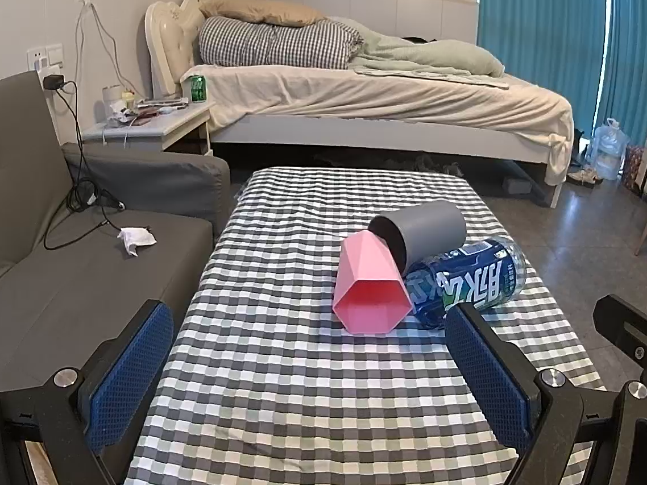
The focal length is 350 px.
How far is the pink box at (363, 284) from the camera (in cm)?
29.6
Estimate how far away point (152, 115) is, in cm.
119.4
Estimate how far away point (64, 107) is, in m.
0.97
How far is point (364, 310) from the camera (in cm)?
29.1
